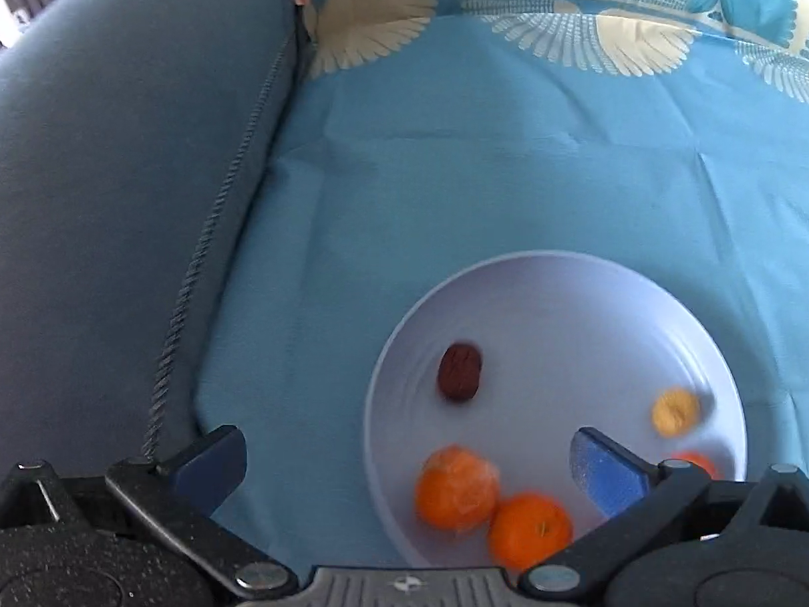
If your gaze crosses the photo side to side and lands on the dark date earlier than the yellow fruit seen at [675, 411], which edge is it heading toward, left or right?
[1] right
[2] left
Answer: [1] right
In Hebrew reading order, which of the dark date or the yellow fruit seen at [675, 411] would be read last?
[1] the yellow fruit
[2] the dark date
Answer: [2] the dark date
